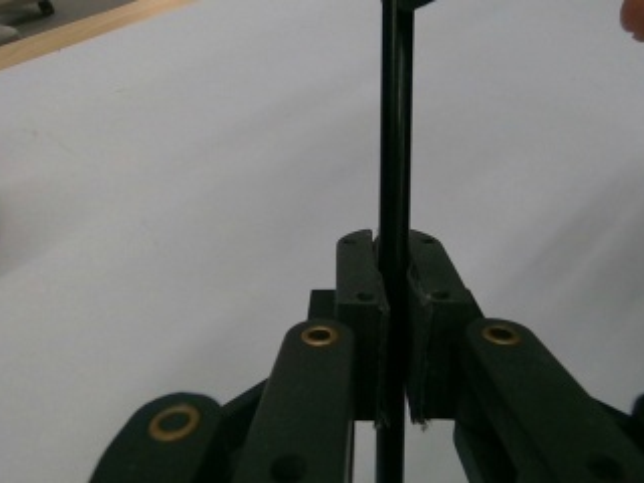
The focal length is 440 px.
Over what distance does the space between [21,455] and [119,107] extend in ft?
0.723

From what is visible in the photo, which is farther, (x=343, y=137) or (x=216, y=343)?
(x=343, y=137)

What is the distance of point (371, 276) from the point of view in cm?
8.1

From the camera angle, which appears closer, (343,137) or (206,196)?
(206,196)

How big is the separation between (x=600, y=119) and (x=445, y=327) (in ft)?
0.855

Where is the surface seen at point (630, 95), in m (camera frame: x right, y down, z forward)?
(0.203, -0.096, 0.276)

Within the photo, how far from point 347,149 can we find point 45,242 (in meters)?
0.169

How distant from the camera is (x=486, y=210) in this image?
22.3 cm

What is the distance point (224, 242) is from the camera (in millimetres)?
221

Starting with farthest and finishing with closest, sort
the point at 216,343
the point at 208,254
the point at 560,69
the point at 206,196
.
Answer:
the point at 560,69 → the point at 206,196 → the point at 208,254 → the point at 216,343

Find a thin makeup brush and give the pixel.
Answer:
(393,131)

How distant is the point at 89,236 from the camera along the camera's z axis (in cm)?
22.9

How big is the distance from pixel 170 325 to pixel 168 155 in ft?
0.384

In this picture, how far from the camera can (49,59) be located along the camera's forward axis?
1.142 feet

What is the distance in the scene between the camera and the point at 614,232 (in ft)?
0.684

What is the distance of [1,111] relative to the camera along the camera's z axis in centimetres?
30.6

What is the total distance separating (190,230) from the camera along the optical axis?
227mm

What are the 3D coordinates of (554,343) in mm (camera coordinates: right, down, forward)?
(96, 42, 176)
